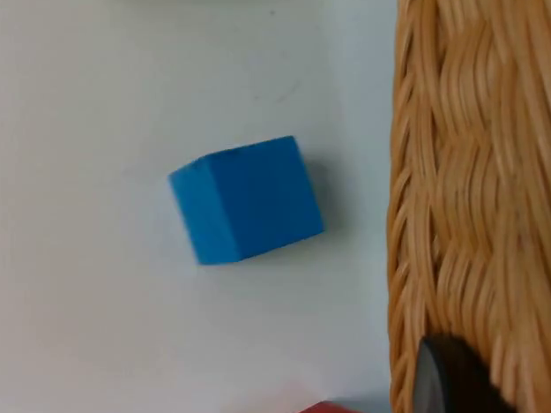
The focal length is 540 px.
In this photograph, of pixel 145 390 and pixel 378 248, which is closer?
pixel 145 390

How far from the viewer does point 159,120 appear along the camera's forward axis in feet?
0.960

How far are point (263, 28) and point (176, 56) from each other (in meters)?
0.062

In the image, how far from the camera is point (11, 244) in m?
0.249

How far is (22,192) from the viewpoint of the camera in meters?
0.255

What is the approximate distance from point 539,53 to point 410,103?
0.099 feet

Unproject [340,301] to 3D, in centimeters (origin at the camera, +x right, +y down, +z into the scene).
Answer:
(4.0, 5.9, 33.3)

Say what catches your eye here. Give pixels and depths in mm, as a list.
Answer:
- basket wall [474, 187]: 95 mm
- blue cube [248, 199]: 255 mm

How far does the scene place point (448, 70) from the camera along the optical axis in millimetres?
102

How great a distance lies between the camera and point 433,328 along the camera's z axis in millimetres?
109

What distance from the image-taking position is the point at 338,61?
1.181ft

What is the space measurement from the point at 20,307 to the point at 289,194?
13.4 cm

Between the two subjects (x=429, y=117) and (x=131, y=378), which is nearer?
(x=429, y=117)

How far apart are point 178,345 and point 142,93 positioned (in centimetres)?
13.4

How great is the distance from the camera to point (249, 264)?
0.306m

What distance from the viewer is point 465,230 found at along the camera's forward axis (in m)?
0.097

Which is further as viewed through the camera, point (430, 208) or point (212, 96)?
point (212, 96)

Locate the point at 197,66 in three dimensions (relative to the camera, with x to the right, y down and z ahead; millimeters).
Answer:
(-44, -79, 308)
